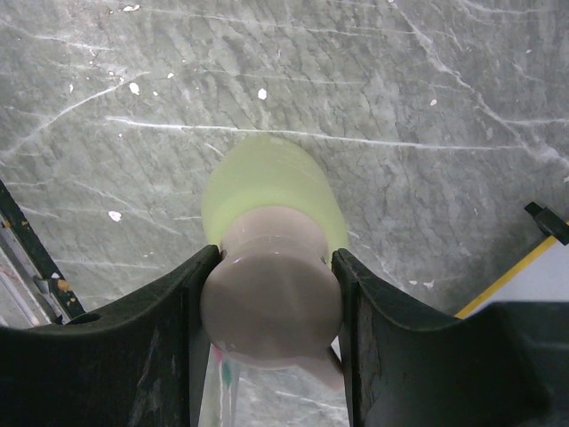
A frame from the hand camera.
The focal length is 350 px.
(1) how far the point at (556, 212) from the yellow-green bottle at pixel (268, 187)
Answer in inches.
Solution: Roughly 11.2 inches.
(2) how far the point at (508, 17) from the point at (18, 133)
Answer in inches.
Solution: Roughly 14.8 inches.
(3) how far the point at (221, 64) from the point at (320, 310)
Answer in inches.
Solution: Roughly 8.1 inches.
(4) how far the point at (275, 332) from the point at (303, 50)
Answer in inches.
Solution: Roughly 8.2 inches.
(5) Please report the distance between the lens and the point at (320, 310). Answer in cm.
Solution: It's about 11.4 centimeters away.
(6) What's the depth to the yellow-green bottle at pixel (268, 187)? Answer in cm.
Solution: About 15.9 centimeters.
